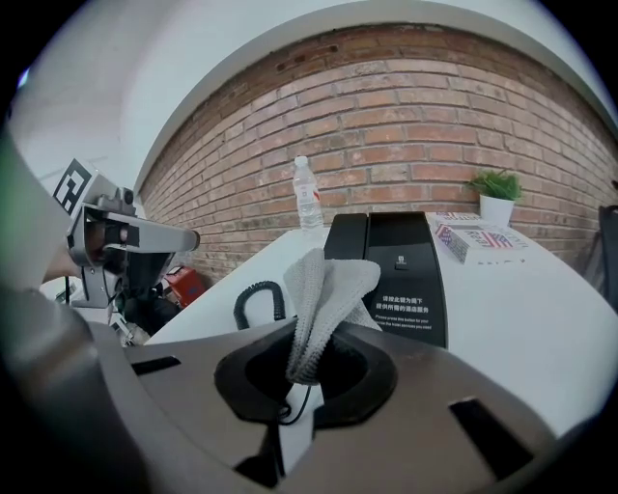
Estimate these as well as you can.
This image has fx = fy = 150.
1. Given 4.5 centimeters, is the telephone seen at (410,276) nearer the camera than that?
Nope
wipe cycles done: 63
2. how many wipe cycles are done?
63 wipe cycles are done.
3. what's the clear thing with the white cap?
It's a plastic bottle.
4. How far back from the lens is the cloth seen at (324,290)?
10.4 centimeters
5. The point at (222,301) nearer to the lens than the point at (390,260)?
Nope
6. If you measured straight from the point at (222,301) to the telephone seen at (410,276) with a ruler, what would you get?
27.3 centimeters
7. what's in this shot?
A wrist or gripper camera view of a gray cloth held in front of a white table with a black phone, a clear bottle, a potted plant and a patterned box, with a brick wall behind.
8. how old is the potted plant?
Can't tell its age from the photo.
